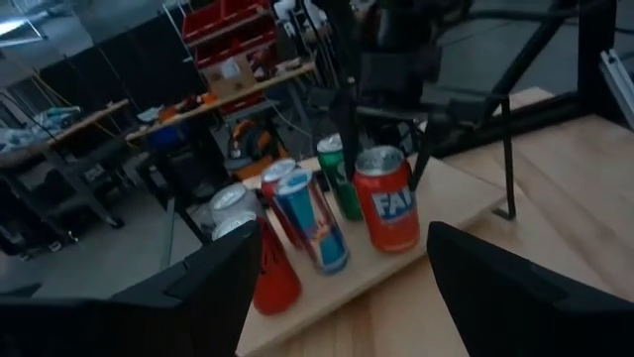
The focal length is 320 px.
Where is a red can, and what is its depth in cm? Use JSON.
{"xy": [282, 167], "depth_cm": 44.1}
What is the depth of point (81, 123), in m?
3.140
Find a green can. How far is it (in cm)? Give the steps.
Location: (329, 145)
Opposite edges: (326, 137), (349, 219)
Size in pixels = √((349 − 326)² + (219 − 137)²) = 85 px
Actual size ≈ 12.8 cm
Distance = focal length × actual size / size in pixels = 320 × 12.8 / 85 = 48.2 cm
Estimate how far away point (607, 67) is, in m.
0.517
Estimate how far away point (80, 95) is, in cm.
412.8
